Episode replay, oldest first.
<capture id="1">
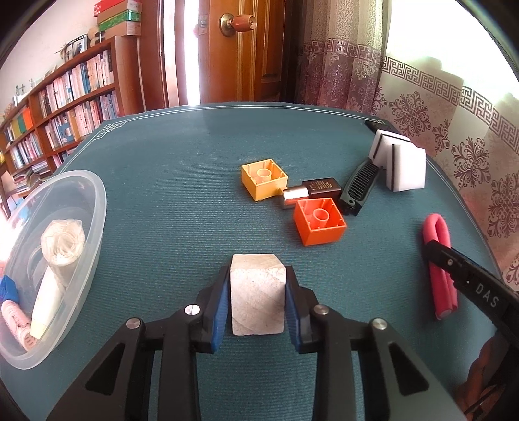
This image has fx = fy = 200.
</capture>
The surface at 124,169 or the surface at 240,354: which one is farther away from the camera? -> The surface at 124,169
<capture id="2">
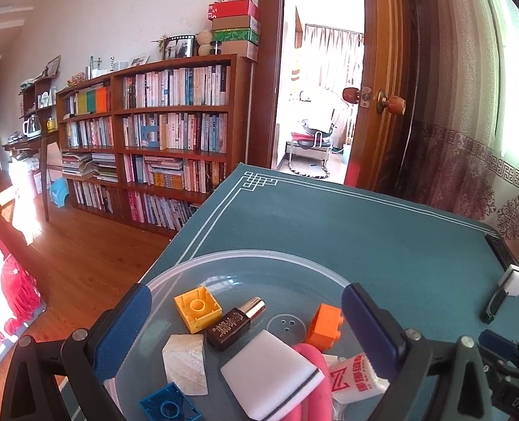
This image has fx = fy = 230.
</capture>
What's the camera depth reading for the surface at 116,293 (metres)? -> 0.948 metres
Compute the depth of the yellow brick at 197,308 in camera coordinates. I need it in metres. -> 0.181 metres
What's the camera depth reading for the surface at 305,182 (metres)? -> 0.485 metres
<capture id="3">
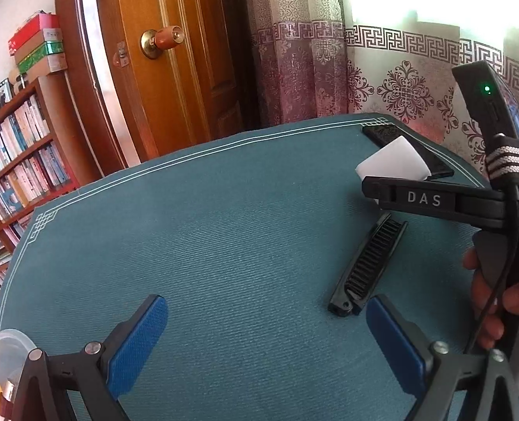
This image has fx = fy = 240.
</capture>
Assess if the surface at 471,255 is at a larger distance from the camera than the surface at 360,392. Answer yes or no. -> Yes
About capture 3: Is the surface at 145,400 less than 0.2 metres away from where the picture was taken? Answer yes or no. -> Yes
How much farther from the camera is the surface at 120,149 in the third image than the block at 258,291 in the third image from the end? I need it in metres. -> 0.933 metres
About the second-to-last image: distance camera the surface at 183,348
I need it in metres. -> 0.137 metres
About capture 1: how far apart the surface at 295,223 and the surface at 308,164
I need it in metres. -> 0.095 metres
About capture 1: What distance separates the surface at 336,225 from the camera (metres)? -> 0.140 metres
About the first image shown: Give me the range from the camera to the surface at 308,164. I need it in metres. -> 0.221 metres
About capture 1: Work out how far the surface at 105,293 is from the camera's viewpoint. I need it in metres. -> 0.109 metres
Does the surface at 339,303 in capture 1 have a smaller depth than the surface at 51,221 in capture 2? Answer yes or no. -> Yes
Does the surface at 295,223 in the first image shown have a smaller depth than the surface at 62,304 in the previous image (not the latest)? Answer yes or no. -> Yes
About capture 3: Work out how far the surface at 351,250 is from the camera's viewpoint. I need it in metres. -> 0.192 metres
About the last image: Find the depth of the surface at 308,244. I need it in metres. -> 0.204 metres
